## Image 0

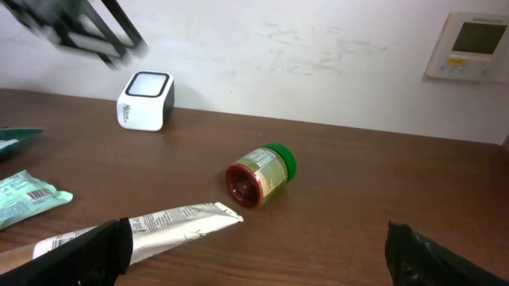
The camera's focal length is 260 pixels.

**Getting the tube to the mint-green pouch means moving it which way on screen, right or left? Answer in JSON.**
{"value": "left"}

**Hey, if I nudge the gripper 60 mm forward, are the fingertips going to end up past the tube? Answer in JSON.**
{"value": false}

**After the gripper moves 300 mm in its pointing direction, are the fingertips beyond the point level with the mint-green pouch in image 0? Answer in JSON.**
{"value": true}

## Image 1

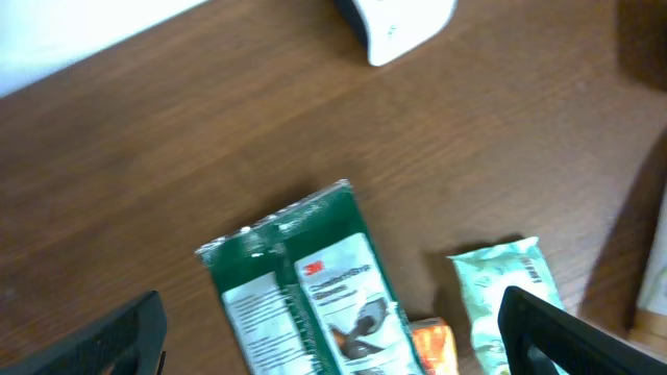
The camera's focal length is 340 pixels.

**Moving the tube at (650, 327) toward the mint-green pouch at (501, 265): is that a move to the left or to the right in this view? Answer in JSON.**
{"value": "left"}

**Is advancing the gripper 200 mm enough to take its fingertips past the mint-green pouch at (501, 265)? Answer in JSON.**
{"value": true}

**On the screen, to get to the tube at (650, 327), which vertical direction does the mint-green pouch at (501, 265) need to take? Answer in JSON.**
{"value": "down"}

